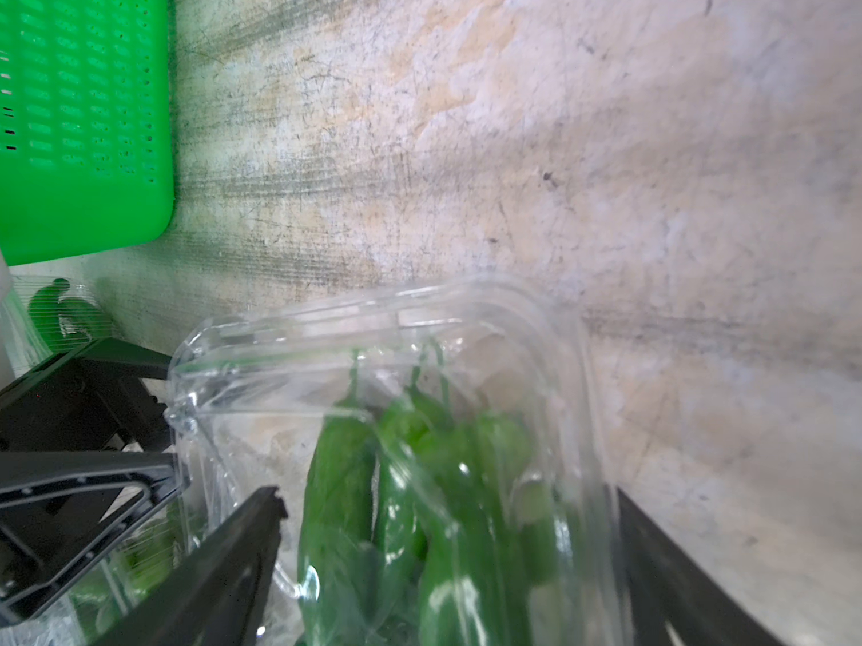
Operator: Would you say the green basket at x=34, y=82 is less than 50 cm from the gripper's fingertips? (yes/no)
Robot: yes
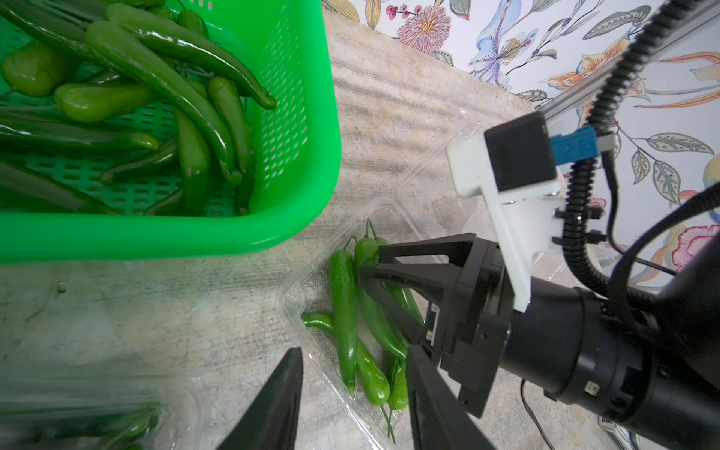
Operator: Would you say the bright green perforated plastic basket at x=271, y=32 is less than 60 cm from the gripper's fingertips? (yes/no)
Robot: yes
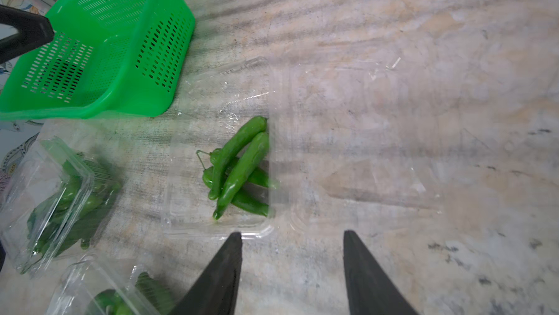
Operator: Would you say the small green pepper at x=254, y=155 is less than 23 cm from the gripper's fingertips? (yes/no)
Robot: yes
